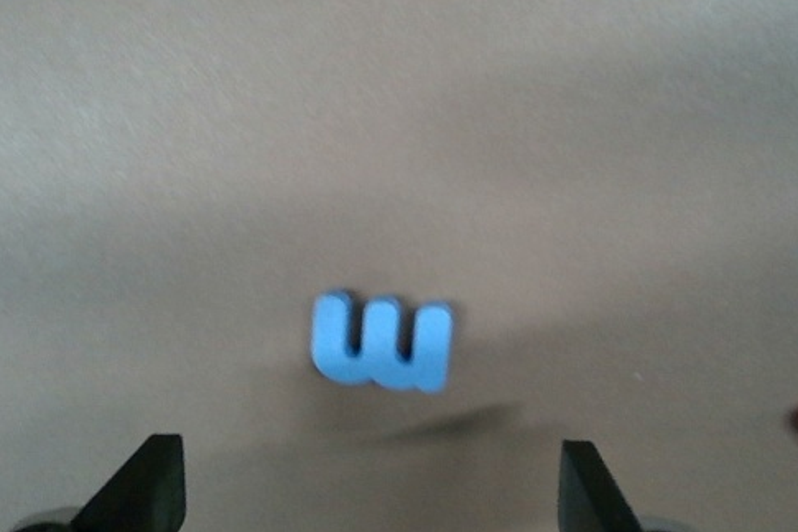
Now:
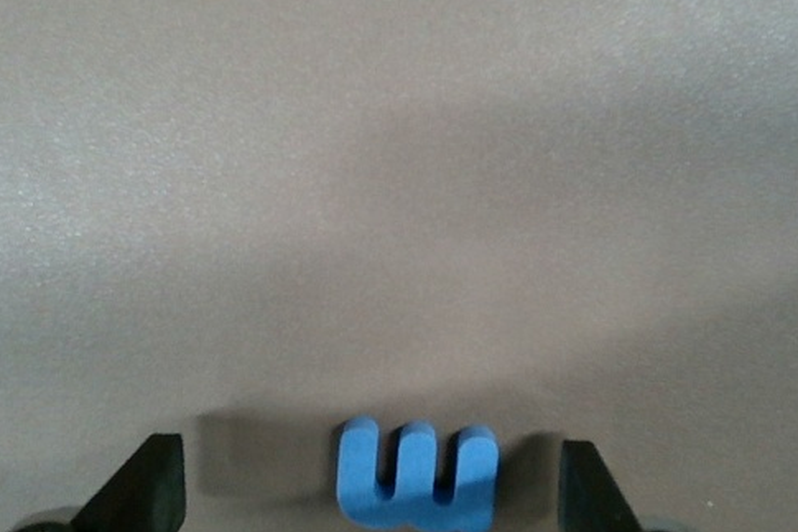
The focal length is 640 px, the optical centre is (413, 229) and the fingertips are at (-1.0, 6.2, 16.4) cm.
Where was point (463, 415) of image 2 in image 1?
[424, 290]
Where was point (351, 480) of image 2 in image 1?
[324, 339]
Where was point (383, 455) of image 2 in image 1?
[351, 318]
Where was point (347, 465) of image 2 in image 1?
[321, 327]
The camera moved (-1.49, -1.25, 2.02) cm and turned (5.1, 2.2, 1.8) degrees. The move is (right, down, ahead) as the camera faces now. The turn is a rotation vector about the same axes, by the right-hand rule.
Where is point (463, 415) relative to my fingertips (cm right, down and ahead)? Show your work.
In image 1: (424, 290)
Lens distortion: small
Corrected for the turn = (424, 290) rotated by (-5.1, -2.2, -1.8) degrees = (402, 348)
Shift in y = 348 − 415 = -67 px
Pixels from centre = 348 − 229 = 119 px
Depth = (focal length × move down − pixels from centre × move ahead) ÷ shift = (640 × (-1.25) − 119 × 2.02) ÷ (-67) = (-800 − 240.38) ÷ (-67) = -1040.38 ÷ (-67) = 15.5 cm
Right of the camera = (x − centre x) × depth ÷ focal length = (463 − 413) × 15.5 ÷ 640 = 1.2 cm
Down from the camera = (y − centre y) × depth ÷ focal length = (415 − 229) × 15.5 ÷ 640 = 4.5 cm
From the fingertips = (right, down, depth) − fingertips = (1.2, 4.5, 15.5) − (-1.0, 6.2, 16.4) = (2.2, -1.7, -0.9) cm
Would the fingertips close on that exact spot? maybe
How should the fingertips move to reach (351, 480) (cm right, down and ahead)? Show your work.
In image 1: (324, 339)
Lens distortion: small
Corrected for the turn = (324, 339) rotated by (-5.1, -2.2, -1.8) degrees = (301, 403)
Shift in y = 403 − 480 = -77 px
Pixels from centre = 403 − 229 = 174 px
Depth = (focal length × move down − pixels from centre × move ahead) ÷ shift = (640 × (-1.25) − 174 × 2.02) ÷ (-77) = (-800 − 351.48) ÷ (-77) = -1151.48 ÷ (-77) = 15.0 cm
Right of the camera = (x − centre x) × depth ÷ focal length = (351 − 413) × 15.0 ÷ 640 = -1.5 cm
Down from the camera = (y − centre y) × depth ÷ focal length = (480 − 229) × 15.0 ÷ 640 = 5.9 cm
From the fingertips = (right, down, depth) − fingertips = (-1.5, 5.9, 15.0) − (-1.0, 6.2, 16.4) = (-0.5, -0.3, -1.4) cm
Would the fingertips close on that exact spot? yes
